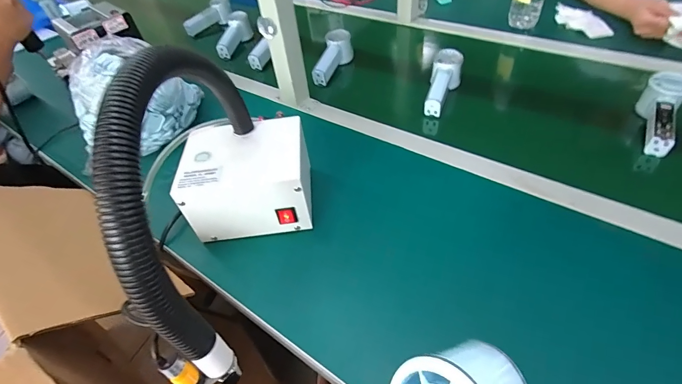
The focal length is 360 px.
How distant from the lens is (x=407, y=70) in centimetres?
107.2

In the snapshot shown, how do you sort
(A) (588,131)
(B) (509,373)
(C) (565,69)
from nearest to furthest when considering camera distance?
(B) (509,373) < (A) (588,131) < (C) (565,69)

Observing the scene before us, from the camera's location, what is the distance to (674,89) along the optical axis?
0.57 metres

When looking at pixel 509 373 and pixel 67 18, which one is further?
pixel 67 18

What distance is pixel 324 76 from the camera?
0.77 meters

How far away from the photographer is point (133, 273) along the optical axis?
22.8cm

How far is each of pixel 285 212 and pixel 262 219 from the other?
58 millimetres

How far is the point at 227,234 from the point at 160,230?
95 mm

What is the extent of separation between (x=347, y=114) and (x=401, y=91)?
45.8cm

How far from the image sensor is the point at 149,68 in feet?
0.87

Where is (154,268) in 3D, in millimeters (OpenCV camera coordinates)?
(-121, 50, 234)

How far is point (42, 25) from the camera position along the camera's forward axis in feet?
3.75

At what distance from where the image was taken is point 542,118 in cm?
107.3

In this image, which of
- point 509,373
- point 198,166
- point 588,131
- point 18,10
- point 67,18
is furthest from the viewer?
point 588,131

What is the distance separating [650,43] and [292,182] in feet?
2.91

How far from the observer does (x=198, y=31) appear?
103.0cm

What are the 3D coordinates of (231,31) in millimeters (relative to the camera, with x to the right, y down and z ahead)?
(-280, -411, 922)

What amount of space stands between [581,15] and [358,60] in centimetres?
81.0

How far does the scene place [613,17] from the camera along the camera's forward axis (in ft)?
2.79

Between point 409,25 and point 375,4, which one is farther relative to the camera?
point 375,4

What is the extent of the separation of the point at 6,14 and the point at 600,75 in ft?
5.28

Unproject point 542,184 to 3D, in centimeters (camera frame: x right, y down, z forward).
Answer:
(29.5, -1.1, 52.7)

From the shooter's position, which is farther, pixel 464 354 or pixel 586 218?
pixel 586 218
